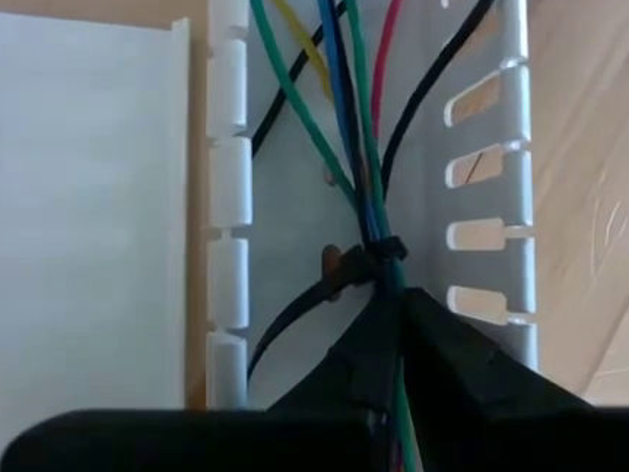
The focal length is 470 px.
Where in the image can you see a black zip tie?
(377,252)

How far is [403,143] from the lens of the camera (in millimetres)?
116

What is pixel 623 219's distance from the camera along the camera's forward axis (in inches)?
4.96

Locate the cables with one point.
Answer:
[372,148]

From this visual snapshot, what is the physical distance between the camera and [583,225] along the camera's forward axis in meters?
0.124

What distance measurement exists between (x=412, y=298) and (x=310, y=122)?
4.6 centimetres

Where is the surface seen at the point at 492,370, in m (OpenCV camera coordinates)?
(0.026, 0.019, 0.066)

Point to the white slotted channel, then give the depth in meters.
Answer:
(488, 193), 0.093 meters

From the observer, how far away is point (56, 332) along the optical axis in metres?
0.103

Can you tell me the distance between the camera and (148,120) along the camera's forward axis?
4.20 inches

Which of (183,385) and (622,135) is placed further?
(622,135)

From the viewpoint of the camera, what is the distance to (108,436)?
0.036 metres

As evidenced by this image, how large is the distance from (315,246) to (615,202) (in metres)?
0.087

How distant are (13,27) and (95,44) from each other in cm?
1.5

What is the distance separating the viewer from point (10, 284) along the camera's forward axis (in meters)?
0.102

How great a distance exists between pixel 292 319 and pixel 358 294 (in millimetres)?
16

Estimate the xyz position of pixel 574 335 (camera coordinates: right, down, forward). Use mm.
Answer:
(71, 27, 122)

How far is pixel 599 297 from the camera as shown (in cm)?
12.4
